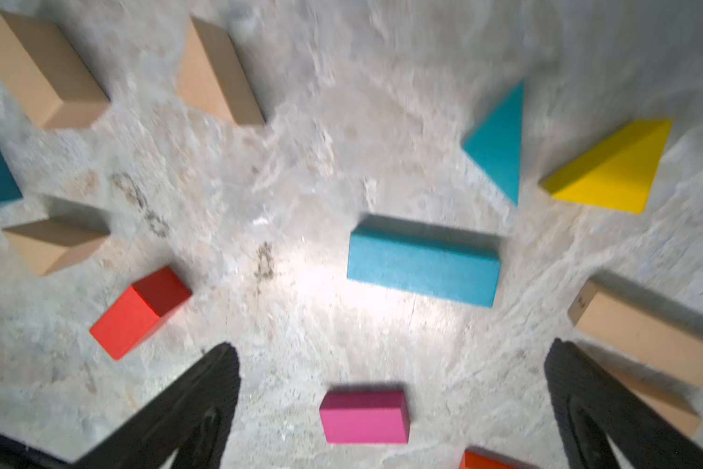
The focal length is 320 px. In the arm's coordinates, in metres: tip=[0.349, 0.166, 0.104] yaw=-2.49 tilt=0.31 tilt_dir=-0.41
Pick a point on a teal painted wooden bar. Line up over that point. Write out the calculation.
Teal painted wooden bar: pixel (407, 263)
Where the gripper would land: (416, 261)
Offset right in the image ~ -0.005 m
Offset up in the image ~ -0.001 m
Image right, in the arm's axes = (cos(yaw), sin(yaw)) = (cos(-2.49), sin(-2.49)) = (-0.795, -0.606)
Image up, in the arm's axes = (-sin(yaw), cos(yaw)) = (0.606, -0.795)
Move = offset right * image right + offset up * image up = -0.005 * (-0.795, -0.606) + (-0.001) * (0.606, -0.795) = (0.003, 0.004) m
Goal = tip + move = (0.349, 0.166) + (0.003, 0.004) = (0.352, 0.170) m
Distance to move = sqrt(0.003**2 + 0.004**2) = 0.005 m
Already lined up (within 0.02 m)? 0.005 < 0.02, so yes
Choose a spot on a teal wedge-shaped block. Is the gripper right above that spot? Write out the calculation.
Teal wedge-shaped block: pixel (492, 146)
Where the gripper would land: (416, 261)
Offset right in the image ~ 0.038 m
Offset up in the image ~ 0.064 m
Image right, in the arm's axes = (cos(yaw), sin(yaw)) = (cos(-2.49), sin(-2.49)) = (-0.795, -0.606)
Image up, in the arm's axes = (-sin(yaw), cos(yaw)) = (0.606, -0.795)
Move = offset right * image right + offset up * image up = 0.038 * (-0.795, -0.606) + 0.064 * (0.606, -0.795) = (0.009, -0.074) m
Goal = tip + move = (0.349, 0.166) + (0.009, -0.074) = (0.358, 0.092) m
Distance to move = sqrt(0.009**2 + (-0.074)**2) = 0.075 m
Lined up (within 0.02 m)? 0.075 >= 0.02, so no
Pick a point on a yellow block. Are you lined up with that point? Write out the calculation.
Yellow block: pixel (608, 179)
Where the gripper would land: (416, 261)
Offset right in the image ~ 0.091 m
Offset up in the image ~ 0.050 m
Image right, in the arm's axes = (cos(yaw), sin(yaw)) = (cos(-2.49), sin(-2.49)) = (-0.795, -0.606)
Image up, in the arm's axes = (-sin(yaw), cos(yaw)) = (0.606, -0.795)
Move = offset right * image right + offset up * image up = 0.091 * (-0.795, -0.606) + 0.050 * (0.606, -0.795) = (-0.042, -0.095) m
Goal = tip + move = (0.349, 0.166) + (-0.042, -0.095) = (0.307, 0.071) m
Distance to move = sqrt((-0.042)**2 + (-0.095)**2) = 0.104 m
Lined up (within 0.02 m)? 0.104 >= 0.02, so no
